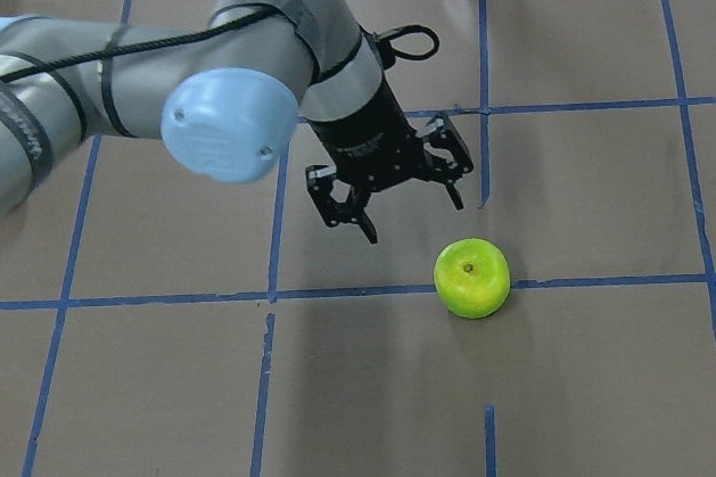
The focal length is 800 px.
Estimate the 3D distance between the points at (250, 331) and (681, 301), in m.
0.472
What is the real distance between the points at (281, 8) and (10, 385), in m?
0.584
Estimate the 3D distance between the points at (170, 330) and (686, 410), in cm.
56.5
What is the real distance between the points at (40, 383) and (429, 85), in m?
0.567
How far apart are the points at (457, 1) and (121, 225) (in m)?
0.513
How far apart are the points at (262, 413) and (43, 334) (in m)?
0.276
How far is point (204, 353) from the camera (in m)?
0.871
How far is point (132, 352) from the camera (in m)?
0.872
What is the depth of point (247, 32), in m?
0.509
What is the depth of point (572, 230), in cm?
90.7
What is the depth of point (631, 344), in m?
0.845
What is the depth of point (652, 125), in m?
0.956
